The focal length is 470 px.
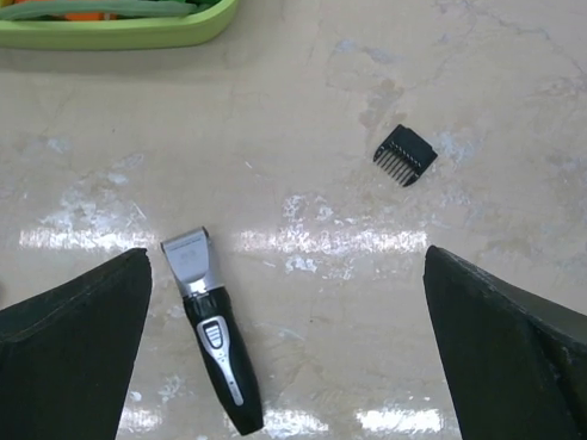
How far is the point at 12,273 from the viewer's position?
1.450 feet

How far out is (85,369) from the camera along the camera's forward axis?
10.2cm

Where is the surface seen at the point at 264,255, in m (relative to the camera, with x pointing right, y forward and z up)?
(-0.028, 0.450, -0.034)

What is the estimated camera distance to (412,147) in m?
0.461

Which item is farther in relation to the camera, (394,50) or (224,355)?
(394,50)

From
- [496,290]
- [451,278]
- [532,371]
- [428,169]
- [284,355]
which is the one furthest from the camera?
[428,169]

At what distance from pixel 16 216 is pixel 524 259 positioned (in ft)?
1.621

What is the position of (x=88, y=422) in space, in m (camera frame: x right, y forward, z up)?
(-0.045, 0.105, -0.045)

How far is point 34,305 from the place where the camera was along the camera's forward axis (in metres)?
0.095

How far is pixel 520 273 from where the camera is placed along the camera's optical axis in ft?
1.481

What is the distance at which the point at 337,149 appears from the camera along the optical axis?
0.467 meters

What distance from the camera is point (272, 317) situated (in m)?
0.441

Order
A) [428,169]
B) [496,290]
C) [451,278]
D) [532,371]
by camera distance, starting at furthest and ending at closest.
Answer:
1. [428,169]
2. [451,278]
3. [496,290]
4. [532,371]

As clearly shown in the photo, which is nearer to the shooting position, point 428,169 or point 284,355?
point 284,355

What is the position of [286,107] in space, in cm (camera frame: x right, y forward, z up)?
(-0.7, 47.4, 11.4)

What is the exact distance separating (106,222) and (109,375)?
1.194 feet

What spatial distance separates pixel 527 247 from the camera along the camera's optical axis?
0.455m

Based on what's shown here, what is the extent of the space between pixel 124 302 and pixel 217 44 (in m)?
0.414

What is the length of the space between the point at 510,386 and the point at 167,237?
393 mm

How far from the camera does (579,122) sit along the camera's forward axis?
47.7 cm

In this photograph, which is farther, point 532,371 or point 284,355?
point 284,355

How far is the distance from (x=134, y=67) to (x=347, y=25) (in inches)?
8.98

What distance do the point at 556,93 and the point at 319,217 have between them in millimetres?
282
